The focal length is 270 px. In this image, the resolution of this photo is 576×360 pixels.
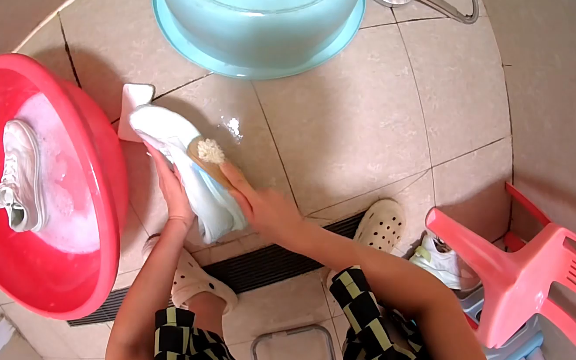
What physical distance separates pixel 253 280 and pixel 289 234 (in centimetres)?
25.6

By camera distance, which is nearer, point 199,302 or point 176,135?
point 176,135

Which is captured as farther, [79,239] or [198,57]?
[79,239]

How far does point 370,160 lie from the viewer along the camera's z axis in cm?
52.3

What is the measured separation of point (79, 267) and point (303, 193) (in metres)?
0.53

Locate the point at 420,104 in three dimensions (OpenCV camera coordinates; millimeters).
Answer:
(278, -159, 499)

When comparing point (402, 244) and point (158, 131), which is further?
point (402, 244)

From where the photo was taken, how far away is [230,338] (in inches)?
24.70

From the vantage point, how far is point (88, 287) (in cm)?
35.6

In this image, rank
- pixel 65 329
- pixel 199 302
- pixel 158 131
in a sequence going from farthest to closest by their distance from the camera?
pixel 65 329 → pixel 199 302 → pixel 158 131

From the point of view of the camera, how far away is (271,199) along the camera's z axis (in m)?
0.39

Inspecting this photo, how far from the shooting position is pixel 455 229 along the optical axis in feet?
1.65

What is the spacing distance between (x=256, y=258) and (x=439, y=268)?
1.437 feet

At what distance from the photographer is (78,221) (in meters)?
0.46

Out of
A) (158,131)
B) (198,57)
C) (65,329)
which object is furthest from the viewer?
(65,329)

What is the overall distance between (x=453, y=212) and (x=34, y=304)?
1.00 metres

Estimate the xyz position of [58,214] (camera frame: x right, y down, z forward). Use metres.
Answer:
(-0.516, 0.069, 0.441)

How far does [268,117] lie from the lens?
0.47 m

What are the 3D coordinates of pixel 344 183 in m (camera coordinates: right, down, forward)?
(0.113, 0.006, 0.532)

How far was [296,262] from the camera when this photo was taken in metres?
0.60

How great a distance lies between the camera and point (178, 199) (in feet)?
1.36

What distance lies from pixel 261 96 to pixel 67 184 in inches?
17.61

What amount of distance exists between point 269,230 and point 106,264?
0.24 m
